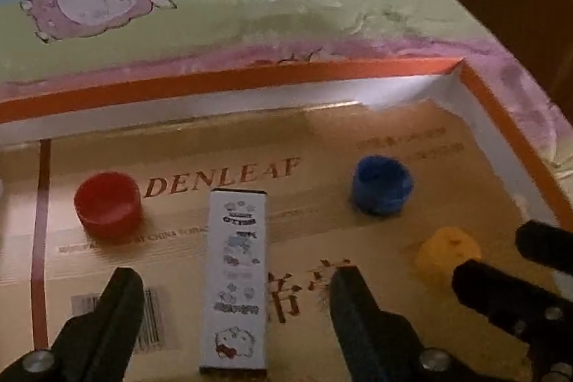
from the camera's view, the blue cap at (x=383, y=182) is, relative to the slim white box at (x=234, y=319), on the right.
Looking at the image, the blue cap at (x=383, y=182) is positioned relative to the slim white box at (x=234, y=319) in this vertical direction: up.
